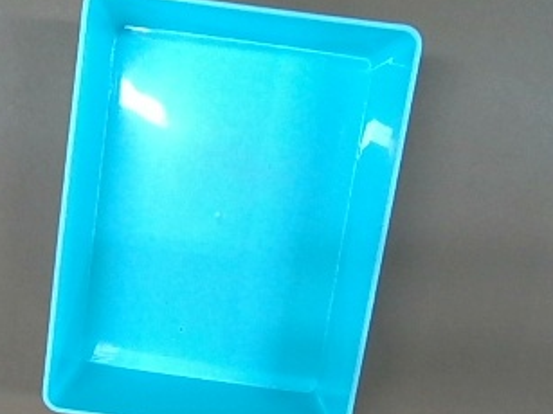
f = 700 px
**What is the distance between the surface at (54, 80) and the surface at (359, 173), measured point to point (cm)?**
27.3

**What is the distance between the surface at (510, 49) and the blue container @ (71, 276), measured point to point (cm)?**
41.4

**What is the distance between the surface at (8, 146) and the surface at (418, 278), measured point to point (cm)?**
38.1

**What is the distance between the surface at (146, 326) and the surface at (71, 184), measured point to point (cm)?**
16.7

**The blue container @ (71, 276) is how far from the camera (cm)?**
54.6

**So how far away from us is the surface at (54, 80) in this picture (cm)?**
59.3

